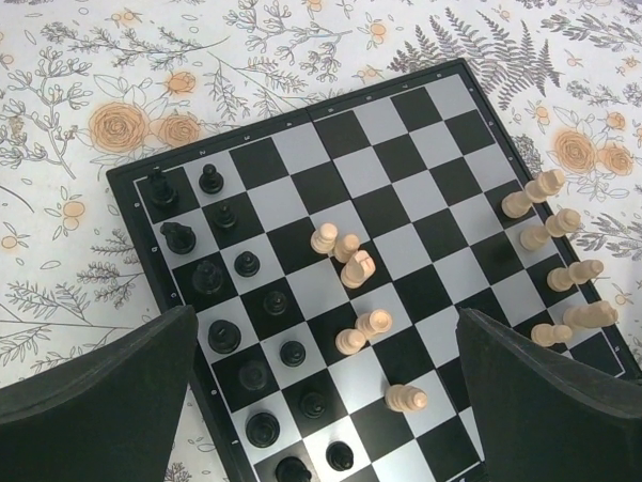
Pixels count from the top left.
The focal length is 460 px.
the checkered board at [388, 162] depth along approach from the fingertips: 18.4cm
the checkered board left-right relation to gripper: right
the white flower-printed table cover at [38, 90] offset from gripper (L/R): 20.3cm left
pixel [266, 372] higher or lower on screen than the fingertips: lower
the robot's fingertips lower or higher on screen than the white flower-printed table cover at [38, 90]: lower
